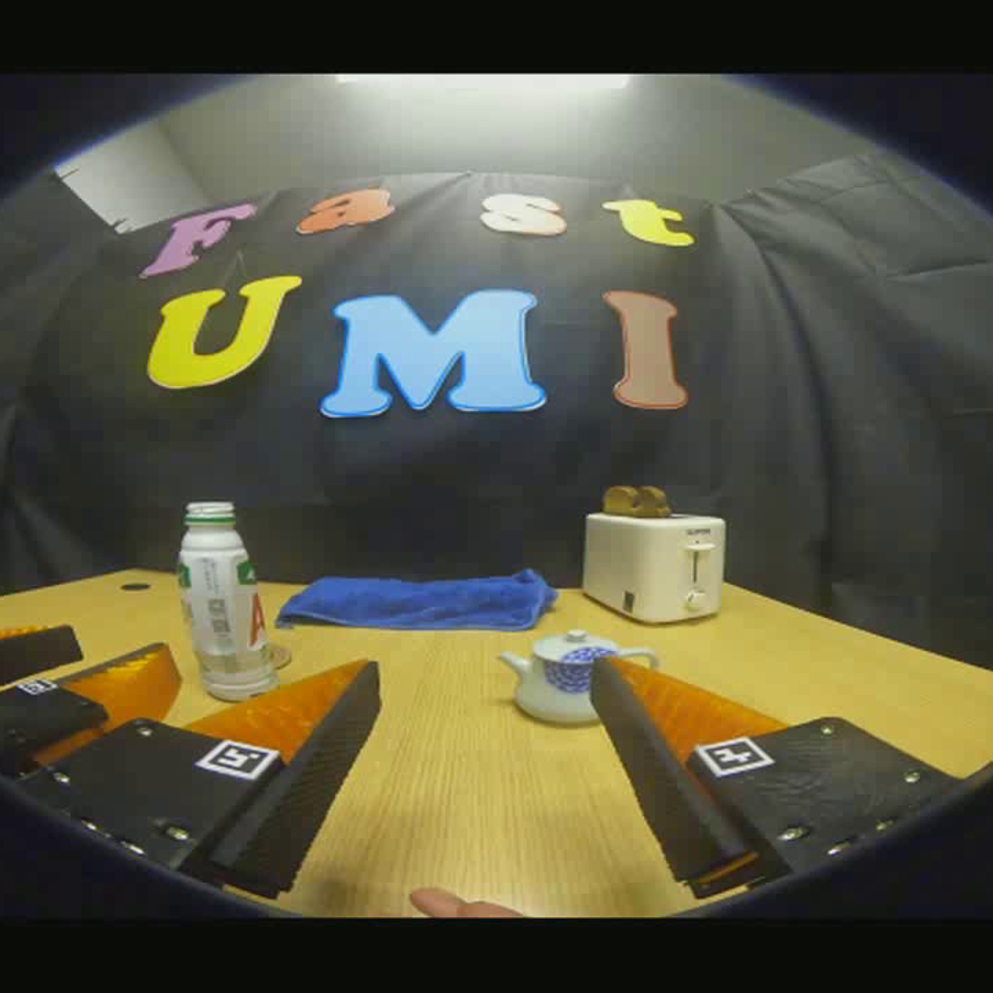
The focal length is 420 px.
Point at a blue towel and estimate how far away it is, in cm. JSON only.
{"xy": [502, 602], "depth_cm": 57.2}
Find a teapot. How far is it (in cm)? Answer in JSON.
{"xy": [550, 677], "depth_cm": 28.1}
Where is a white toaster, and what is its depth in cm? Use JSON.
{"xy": [655, 556], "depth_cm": 48.6}
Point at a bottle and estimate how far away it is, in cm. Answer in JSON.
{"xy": [214, 574], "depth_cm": 26.8}
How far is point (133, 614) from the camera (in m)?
0.480
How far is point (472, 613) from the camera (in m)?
0.561
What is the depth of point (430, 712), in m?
0.313
